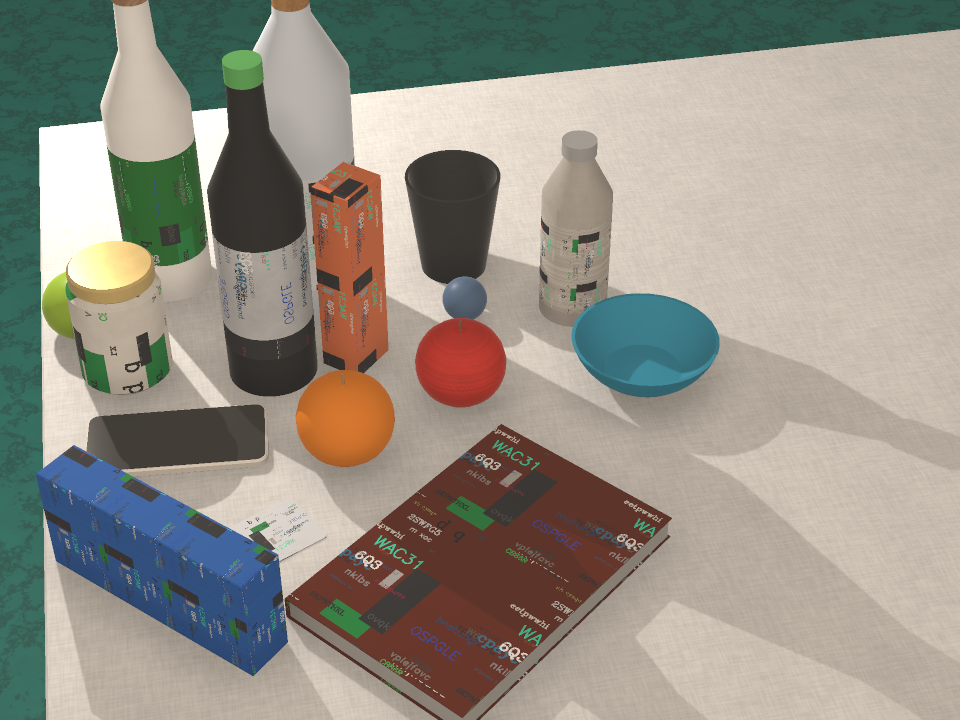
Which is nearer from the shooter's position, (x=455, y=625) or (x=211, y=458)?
(x=455, y=625)

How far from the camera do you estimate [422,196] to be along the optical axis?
4.847 feet

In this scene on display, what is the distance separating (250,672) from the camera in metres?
1.19

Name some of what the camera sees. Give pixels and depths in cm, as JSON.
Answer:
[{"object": "bowl", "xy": [645, 343], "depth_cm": 146.7}, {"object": "cup", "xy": [453, 224], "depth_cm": 148.9}]

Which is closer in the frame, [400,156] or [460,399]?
[460,399]

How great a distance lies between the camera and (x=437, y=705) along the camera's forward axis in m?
1.15

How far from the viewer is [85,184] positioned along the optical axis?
5.483 ft

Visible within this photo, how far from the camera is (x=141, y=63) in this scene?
1.39 meters

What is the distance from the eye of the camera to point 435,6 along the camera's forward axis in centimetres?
342.7

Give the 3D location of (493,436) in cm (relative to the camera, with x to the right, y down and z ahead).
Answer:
(1.1, 6.2, 135.1)

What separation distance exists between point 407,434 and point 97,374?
266 mm

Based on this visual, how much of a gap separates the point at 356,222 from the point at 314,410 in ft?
0.51

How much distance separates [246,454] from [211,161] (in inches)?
17.93

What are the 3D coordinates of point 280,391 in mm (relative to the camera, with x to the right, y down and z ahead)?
(-169, 27, 1419)

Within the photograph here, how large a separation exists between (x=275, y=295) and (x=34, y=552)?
3.378 feet

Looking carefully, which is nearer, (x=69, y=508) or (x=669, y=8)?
(x=69, y=508)

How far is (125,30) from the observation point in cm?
137.4

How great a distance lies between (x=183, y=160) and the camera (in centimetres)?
144.5
